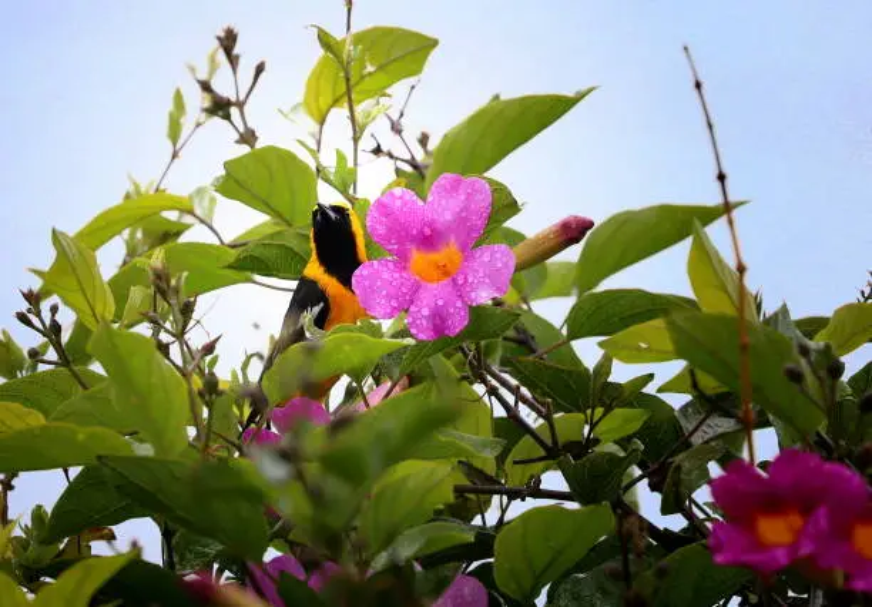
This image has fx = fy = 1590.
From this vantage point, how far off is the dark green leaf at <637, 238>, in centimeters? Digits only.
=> 95.0
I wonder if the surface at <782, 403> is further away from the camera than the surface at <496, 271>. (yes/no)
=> no
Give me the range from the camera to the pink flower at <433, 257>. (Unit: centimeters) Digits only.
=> 89.6
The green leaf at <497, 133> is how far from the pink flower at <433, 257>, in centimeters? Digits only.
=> 13.4
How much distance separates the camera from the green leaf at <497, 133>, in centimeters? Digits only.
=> 99.6
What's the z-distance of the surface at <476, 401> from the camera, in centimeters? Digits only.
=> 93.0
